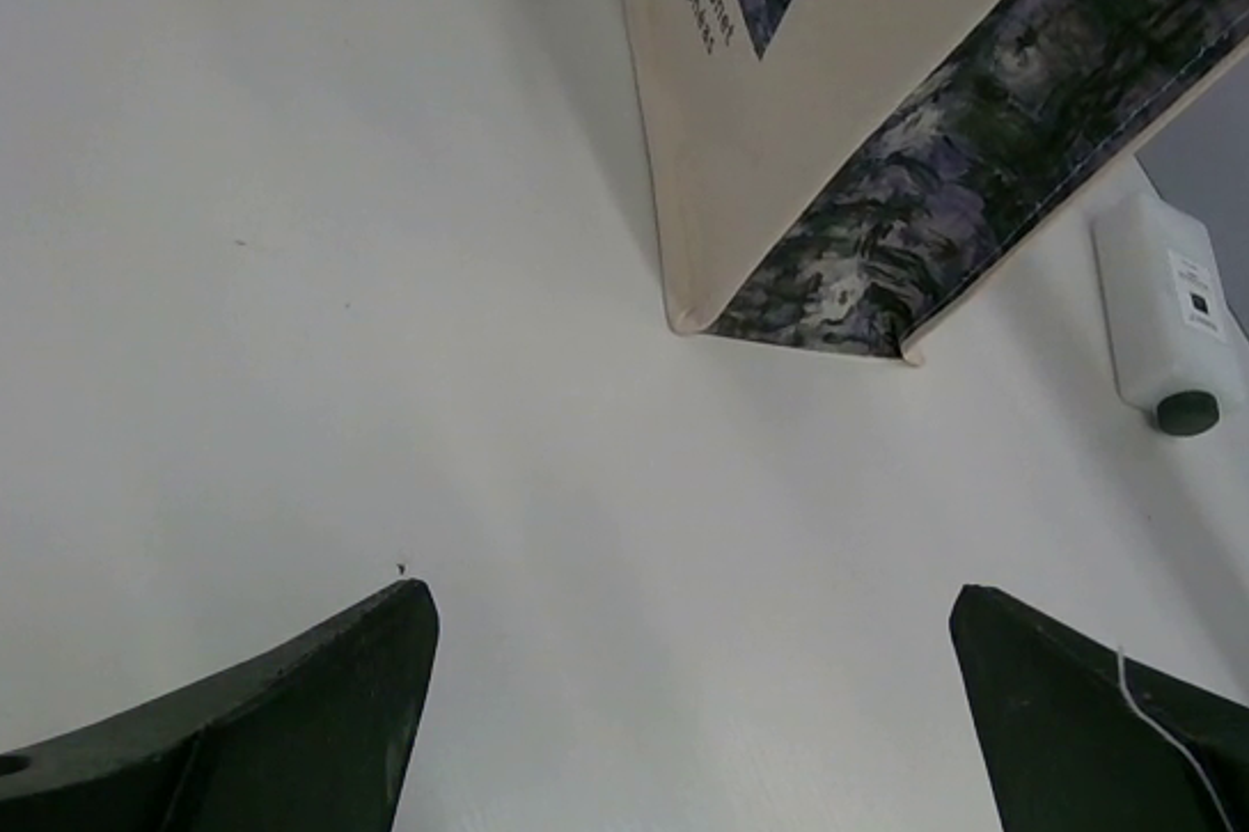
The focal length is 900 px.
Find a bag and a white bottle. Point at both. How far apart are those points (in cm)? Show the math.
Bag: pixel (874, 111), depth ≈ 33.0 cm
White bottle: pixel (1179, 372), depth ≈ 55.9 cm
Offset in the image plane ≈ 24.3 cm
Depth offset = 55.9 − 33.0 = 22.9 cm
Distance = √(offset in the image plane² + depth offset²) = √(24.3² + 22.9²) = 33.4 cm
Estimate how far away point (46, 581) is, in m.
0.28
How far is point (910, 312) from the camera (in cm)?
48.1
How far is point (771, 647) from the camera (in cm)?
38.7
